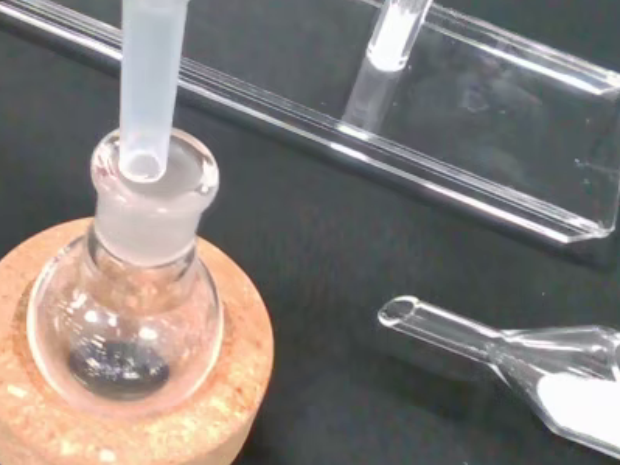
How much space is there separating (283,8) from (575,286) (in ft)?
0.52

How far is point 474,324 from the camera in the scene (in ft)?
0.96

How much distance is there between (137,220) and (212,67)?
0.17 meters

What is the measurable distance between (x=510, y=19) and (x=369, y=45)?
85 mm

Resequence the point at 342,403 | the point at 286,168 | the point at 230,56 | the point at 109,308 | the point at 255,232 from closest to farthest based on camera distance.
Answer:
1. the point at 109,308
2. the point at 342,403
3. the point at 255,232
4. the point at 286,168
5. the point at 230,56

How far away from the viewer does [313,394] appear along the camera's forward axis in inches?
10.91

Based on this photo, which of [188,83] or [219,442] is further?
[188,83]

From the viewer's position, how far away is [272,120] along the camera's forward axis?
347 millimetres

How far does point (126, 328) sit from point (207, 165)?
0.05 m

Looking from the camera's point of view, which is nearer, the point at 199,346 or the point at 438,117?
the point at 199,346

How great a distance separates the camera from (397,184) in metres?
0.34

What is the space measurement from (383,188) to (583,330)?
0.292 feet

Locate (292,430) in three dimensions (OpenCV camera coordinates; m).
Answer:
(-0.005, 0.056, 0.268)

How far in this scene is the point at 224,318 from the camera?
248 millimetres

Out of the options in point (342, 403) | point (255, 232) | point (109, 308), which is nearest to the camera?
point (109, 308)

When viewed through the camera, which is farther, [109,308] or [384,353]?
[384,353]

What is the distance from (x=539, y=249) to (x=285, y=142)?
97 millimetres

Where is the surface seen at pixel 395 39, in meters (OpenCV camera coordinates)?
(0.032, -0.072, 0.364)

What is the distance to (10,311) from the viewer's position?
9.18 inches

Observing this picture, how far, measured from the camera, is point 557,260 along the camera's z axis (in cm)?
33.9

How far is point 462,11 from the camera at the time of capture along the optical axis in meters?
0.42

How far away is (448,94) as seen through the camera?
37.6cm

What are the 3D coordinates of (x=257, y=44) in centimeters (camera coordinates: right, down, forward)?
(-2.0, -7.2, 36.8)
